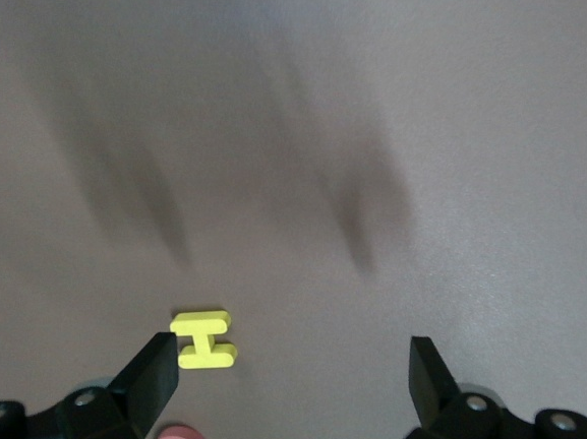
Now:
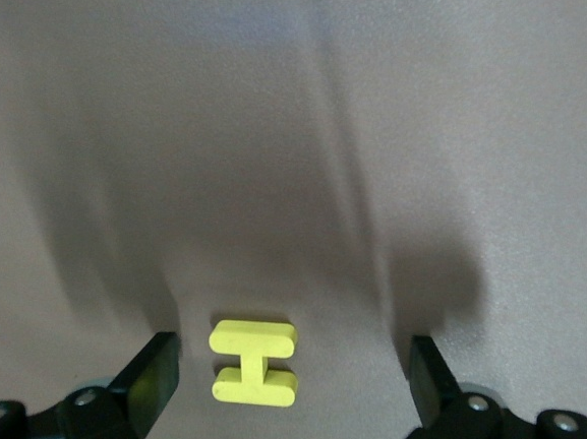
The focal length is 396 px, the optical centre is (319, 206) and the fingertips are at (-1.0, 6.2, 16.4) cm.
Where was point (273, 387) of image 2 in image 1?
[217, 354]
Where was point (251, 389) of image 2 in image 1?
[203, 358]
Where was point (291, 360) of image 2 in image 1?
[228, 334]
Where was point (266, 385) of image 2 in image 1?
[212, 354]
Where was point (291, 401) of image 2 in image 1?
[231, 363]
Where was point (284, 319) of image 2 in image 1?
[220, 308]
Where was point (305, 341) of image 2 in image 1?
[238, 321]
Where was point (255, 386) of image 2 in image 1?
[206, 355]
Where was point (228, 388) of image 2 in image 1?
[188, 359]
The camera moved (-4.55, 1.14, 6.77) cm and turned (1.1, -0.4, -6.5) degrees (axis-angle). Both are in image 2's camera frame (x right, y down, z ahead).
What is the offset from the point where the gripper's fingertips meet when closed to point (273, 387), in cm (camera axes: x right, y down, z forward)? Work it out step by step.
In image 1: (217, 354)
Lens distortion: small
Corrected for the turn = (217, 354) rotated by (-1.1, 0.4, 6.5) degrees = (203, 350)
Shift in x = 203 − 273 = -70 px
Pixels from centre = 203 − 319 = -116 px
Depth = (focal length × move right − pixels from centre × move ahead) / shift = (396 × (-4.55) − (-116) × 6.77) / (-70) = (-1801.8 − (-785.32)) / (-70) = -1016.48 / (-70) = 14.5 cm
Right of the camera = (x − centre x) × depth / focal length = (273 − 319) × 14.5 / 396 = -1.7 cm
Down from the camera = (y − centre y) × depth / focal length = (387 − 206) × 14.5 / 396 = 6.6 cm
Offset = (right, down, depth) − fingertips = (-1.7, 6.6, 14.5) − (-1.0, 6.2, 16.4) = (-0.7, 0.4, -1.9) cm
Would the fingertips close on that exact spot? yes
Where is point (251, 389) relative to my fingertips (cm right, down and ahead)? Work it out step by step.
In image 1: (203, 358)
Lens distortion: small
Corrected for the turn = (203, 358) rotated by (-1.1, 0.4, 6.5) degrees = (188, 352)
Shift in x = 188 − 251 = -63 px
Pixels from centre = 188 − 319 = -131 px
Depth = (focal length × move right − pixels from centre × move ahead) / shift = (396 × (-4.55) − (-131) × 6.77) / (-63) = (-1801.8 − (-886.87)) / (-63) = -914.93 / (-63) = 14.5 cm
Right of the camera = (x − centre x) × depth / focal length = (251 − 319) × 14.5 / 396 = -2.5 cm
Down from the camera = (y − centre y) × depth / focal length = (389 − 206) × 14.5 / 396 = 6.7 cm
Offset = (right, down, depth) − fingertips = (-2.5, 6.7, 14.5) − (-1.0, 6.2, 16.4) = (-1.5, 0.5, -1.9) cm
Would the fingertips close on that exact spot? yes
